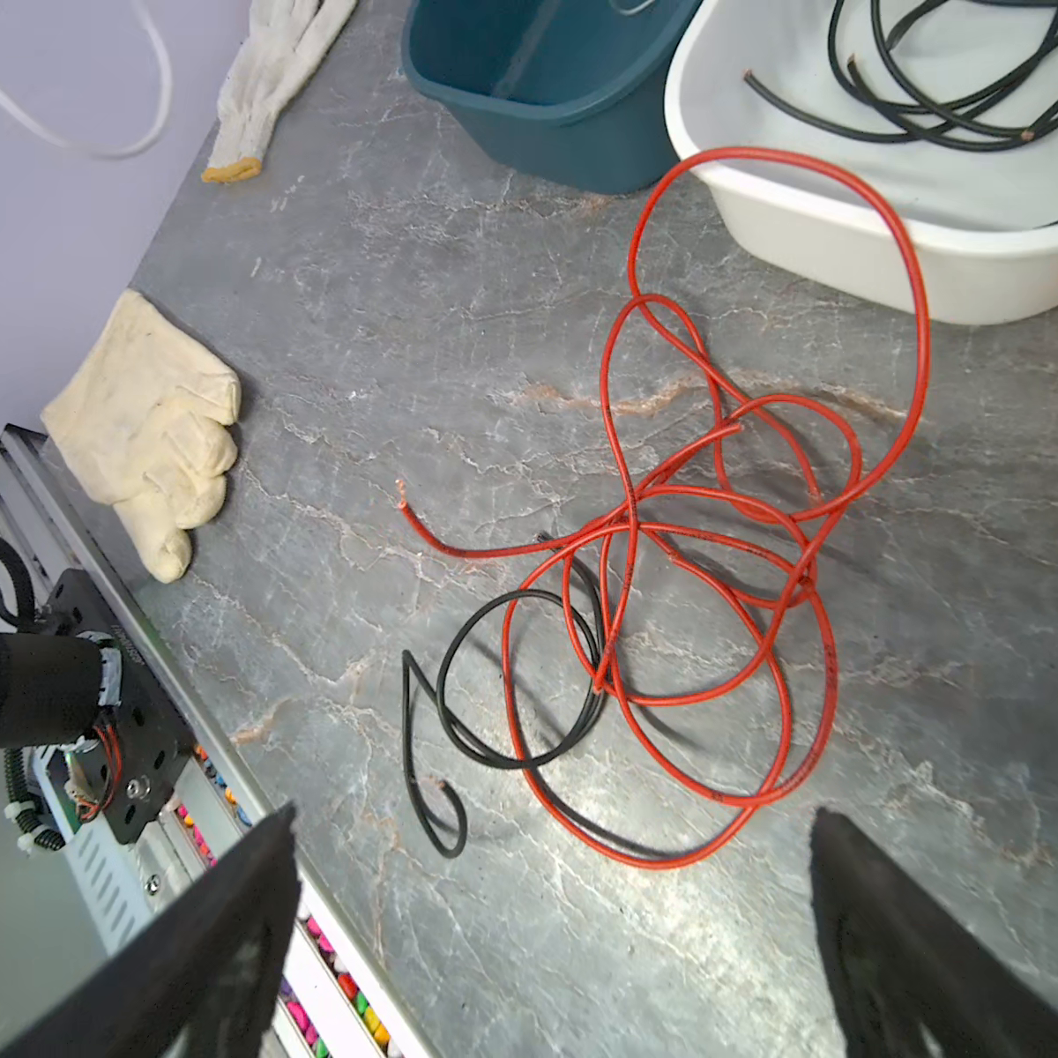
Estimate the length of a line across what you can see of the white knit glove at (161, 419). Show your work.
True span ≈ 12.9 cm
Edge pixels: (105, 503), (208, 351)
Apparent span = √((208 − 105)² + (503 − 351)²) = 184 px
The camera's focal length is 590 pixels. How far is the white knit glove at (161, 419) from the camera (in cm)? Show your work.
Depth = focal length × true span ÷ apparent span = 590 × 12.9 ÷ 184 = 41.4 cm
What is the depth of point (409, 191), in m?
0.375
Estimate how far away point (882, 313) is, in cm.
23.1
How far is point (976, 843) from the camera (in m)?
0.183
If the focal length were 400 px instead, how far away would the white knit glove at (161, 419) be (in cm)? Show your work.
Depth = focal length × true span ÷ apparent span = 400 × 12.9 ÷ 184 = 28.0 cm
